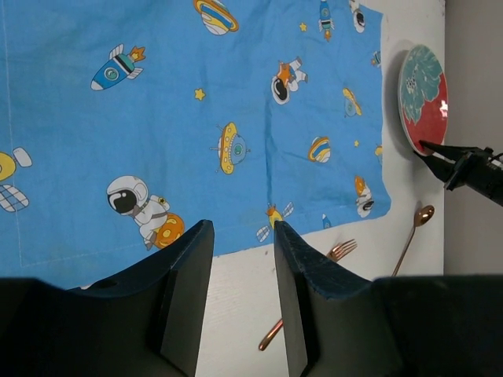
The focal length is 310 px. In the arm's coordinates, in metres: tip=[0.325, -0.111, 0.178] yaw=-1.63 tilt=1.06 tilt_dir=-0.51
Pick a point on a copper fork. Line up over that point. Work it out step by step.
Copper fork: pixel (343, 249)
Where the gripper would land: (136, 212)
Gap right in the image ≈ 0.320 m
Gap up in the image ≈ -0.071 m
Image right, in the arm's axes = (cos(yaw), sin(yaw)) = (cos(-1.63), sin(-1.63)) = (-0.059, -0.998)
Image up, in the arm's axes = (-sin(yaw), cos(yaw)) = (0.998, -0.059)
Move = gap right × image right + gap up × image up = 0.320 × (-0.059, -0.998) + (-0.071) × (0.998, -0.059) = (-0.090, -0.315) m
Target = tip + move = (0.325, -0.111) + (-0.090, -0.315) = (0.235, -0.426) m
Distance to move = √((-0.090)² + (-0.315)²) = 0.328 m
Already lined up (within 0.02 m)? 0.328 ≥ 0.02, so no
